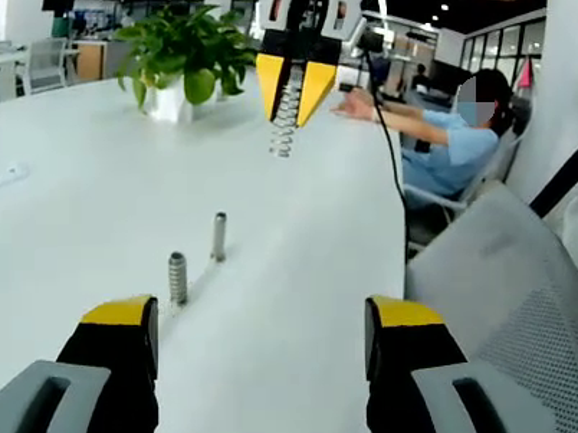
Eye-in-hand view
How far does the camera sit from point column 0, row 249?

227 millimeters

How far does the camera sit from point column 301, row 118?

203 millimeters

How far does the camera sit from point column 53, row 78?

2158 millimeters

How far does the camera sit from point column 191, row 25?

559 millimeters

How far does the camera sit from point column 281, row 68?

194 millimeters

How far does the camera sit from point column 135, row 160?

480 millimeters

